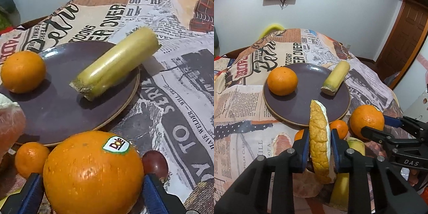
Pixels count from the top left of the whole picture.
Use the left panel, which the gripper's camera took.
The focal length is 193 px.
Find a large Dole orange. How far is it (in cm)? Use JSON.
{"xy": [94, 178], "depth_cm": 9.9}
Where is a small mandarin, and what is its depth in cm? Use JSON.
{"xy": [31, 159], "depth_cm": 14.9}
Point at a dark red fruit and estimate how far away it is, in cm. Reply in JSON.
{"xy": [156, 164], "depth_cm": 13.2}
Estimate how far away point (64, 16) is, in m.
0.429
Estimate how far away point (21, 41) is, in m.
0.385
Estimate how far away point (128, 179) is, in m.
0.102
